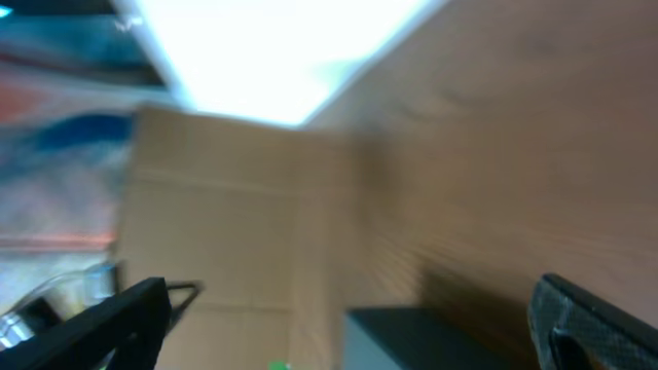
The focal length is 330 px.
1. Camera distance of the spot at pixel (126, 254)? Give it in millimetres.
999 millimetres
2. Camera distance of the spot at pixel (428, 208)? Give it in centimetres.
34.5 centimetres
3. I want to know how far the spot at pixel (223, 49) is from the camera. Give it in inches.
23.7 inches
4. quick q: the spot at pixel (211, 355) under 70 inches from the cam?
yes
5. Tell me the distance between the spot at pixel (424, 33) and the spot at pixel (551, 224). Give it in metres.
0.240 metres
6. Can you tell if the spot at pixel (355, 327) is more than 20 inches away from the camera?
no
